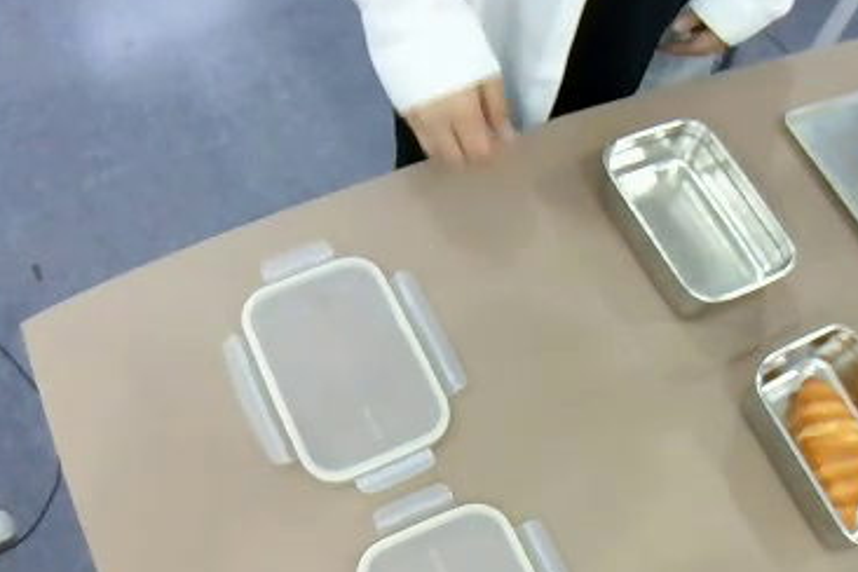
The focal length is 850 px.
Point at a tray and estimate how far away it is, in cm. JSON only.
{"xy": [704, 233], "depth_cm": 80.0}
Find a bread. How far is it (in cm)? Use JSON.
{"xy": [828, 434], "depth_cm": 69.7}
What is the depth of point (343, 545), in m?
0.650
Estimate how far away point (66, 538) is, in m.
1.426
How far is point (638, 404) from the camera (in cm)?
72.8
